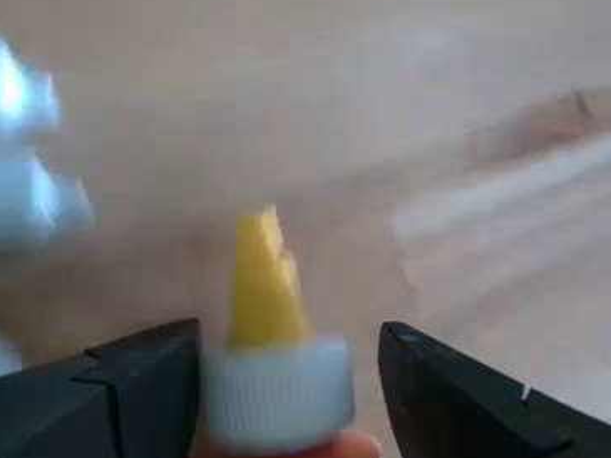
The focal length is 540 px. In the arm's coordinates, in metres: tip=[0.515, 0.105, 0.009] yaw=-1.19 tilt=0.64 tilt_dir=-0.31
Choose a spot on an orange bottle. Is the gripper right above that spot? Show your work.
Orange bottle: pixel (272, 433)
Going straight down, the gripper lands at: (298, 344)
Error right in the image ≈ -0.013 m
Error up in the image ≈ -0.014 m
Image right, in the arm's axes = (cos(yaw), sin(yaw)) = (cos(-1.19), sin(-1.19)) = (0.372, -0.928)
Image up, in the arm's axes = (-sin(yaw), cos(yaw)) = (0.928, 0.372)
Move = error right × image right + error up × image up = -0.013 × (0.372, -0.928) + (-0.014) × (0.928, 0.372) = (-0.018, 0.007) m
Target = tip + move = (0.515, 0.105) + (-0.018, 0.007) = (0.497, 0.112) m
Distance to move = √((-0.018)² + 0.007²) = 0.019 m
Lined up (within 0.02 m)? 0.019 < 0.02, so yes
